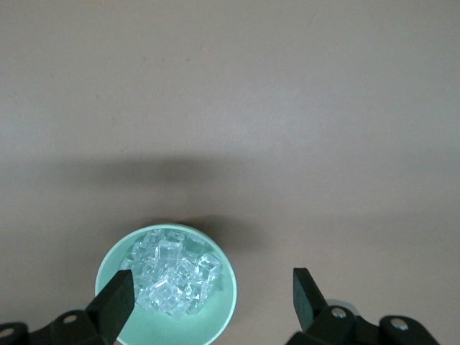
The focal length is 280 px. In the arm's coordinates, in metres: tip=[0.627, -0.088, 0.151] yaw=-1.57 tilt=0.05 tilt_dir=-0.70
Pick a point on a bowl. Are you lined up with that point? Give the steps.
Bowl: pixel (215, 320)
Going straight down, the gripper lands at: (216, 216)
Gap right in the image ≈ -0.002 m
Gap up in the image ≈ -0.099 m
Image right, in the arm's axes = (cos(yaw), sin(yaw)) = (cos(-1.57), sin(-1.57)) = (0.001, -1.000)
Image up, in the arm's axes = (-sin(yaw), cos(yaw)) = (1.000, 0.001)
Move = gap right × image right + gap up × image up = -0.002 × (0.001, -1.000) + (-0.099) × (1.000, 0.001) = (-0.099, 0.002) m
Goal = tip + move = (0.627, -0.088) + (-0.099, 0.002) = (0.528, -0.086) m
Distance to move = √((-0.099)² + 0.002²) = 0.099 m
Lined up (within 0.02 m)? 0.099 ≥ 0.02, so no
